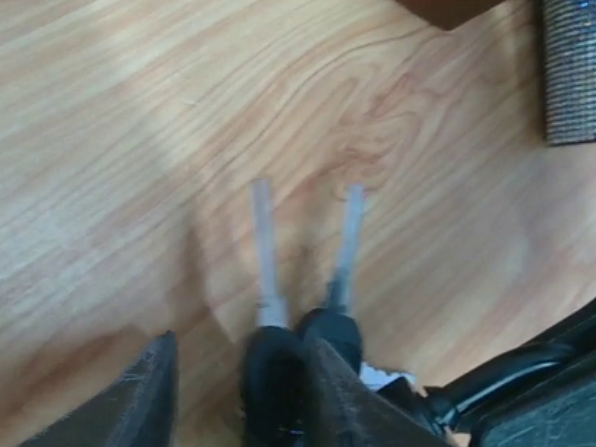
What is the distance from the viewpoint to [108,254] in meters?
0.145

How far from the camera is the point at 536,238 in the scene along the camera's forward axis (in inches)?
10.17

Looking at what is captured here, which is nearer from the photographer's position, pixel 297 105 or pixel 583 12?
pixel 297 105

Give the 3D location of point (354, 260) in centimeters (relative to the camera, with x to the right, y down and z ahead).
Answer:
(1.7, 1.2, 19.5)

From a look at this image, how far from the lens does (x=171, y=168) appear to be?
0.157 metres

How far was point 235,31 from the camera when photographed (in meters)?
0.171

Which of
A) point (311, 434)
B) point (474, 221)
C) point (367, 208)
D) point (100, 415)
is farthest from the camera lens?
point (474, 221)

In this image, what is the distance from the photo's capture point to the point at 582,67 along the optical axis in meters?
0.240

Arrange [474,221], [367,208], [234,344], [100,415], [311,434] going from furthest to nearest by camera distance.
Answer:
[474,221]
[367,208]
[234,344]
[311,434]
[100,415]

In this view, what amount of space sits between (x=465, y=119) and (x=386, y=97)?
40 mm

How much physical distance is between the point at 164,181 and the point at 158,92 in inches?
0.85

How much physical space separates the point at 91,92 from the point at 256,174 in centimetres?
4.9

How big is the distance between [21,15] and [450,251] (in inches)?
6.03

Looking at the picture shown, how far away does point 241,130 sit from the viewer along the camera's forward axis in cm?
17.0

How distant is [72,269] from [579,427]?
121 mm

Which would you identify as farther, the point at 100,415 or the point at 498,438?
the point at 498,438

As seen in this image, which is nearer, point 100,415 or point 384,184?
point 100,415

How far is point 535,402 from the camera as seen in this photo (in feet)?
0.476

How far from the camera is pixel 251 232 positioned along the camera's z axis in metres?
0.171

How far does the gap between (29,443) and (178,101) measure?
9.8 centimetres

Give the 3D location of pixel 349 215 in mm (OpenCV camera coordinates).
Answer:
(15, -2, 194)

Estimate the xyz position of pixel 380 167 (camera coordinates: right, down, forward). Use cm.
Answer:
(2.5, -1.7, 20.3)

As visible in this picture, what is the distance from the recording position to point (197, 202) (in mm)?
161
